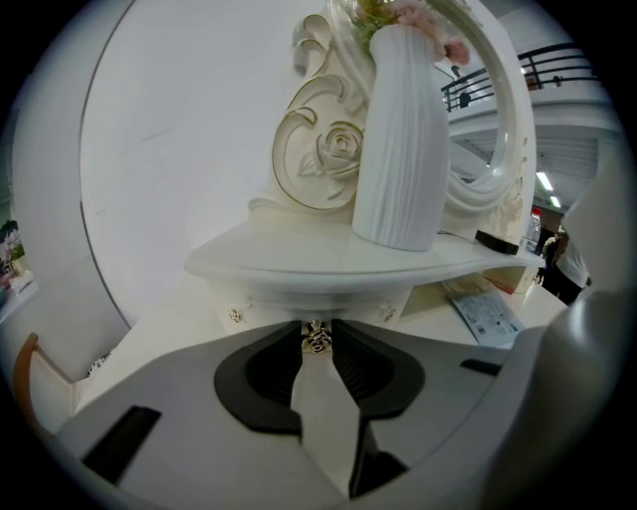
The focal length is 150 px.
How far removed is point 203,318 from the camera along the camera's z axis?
13.8cm

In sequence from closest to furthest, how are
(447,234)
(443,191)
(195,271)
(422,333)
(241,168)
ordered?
(195,271), (443,191), (422,333), (241,168), (447,234)

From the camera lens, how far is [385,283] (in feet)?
0.284

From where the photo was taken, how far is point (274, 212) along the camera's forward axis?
18.6 cm

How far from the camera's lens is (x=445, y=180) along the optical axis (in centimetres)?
10.5

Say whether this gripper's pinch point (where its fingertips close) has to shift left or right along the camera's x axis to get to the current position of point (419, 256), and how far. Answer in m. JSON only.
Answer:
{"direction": "right", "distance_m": 0.079}

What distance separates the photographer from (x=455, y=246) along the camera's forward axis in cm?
15.6

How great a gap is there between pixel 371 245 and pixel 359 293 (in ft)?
0.172

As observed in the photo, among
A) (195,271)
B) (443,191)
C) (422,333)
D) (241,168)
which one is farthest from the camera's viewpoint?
(241,168)

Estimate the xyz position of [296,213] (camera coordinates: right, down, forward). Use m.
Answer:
(-0.028, -0.050, 0.189)

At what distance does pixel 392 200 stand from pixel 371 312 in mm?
92

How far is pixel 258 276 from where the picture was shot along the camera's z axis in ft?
0.310

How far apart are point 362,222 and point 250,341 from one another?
0.129 meters

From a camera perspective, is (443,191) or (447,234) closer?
(443,191)

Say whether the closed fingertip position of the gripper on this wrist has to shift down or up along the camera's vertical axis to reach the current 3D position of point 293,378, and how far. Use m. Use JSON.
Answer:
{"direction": "down", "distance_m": 0.032}

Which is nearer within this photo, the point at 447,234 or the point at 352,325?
the point at 352,325

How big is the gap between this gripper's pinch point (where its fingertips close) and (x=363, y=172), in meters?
0.136

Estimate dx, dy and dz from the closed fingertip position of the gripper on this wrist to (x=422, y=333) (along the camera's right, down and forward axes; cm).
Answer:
(11.1, 3.9, 2.8)

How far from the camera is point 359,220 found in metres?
0.142

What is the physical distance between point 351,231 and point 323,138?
114 mm

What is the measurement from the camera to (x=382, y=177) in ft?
0.369

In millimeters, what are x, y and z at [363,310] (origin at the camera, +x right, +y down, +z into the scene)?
(35, 44, 108)

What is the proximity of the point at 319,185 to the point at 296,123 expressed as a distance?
0.084m

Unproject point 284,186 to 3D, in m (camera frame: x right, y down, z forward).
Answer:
(-0.041, -0.081, 0.175)

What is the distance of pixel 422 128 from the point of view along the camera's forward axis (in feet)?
0.283

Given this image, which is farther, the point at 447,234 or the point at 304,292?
the point at 447,234

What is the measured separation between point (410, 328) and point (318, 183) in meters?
0.207
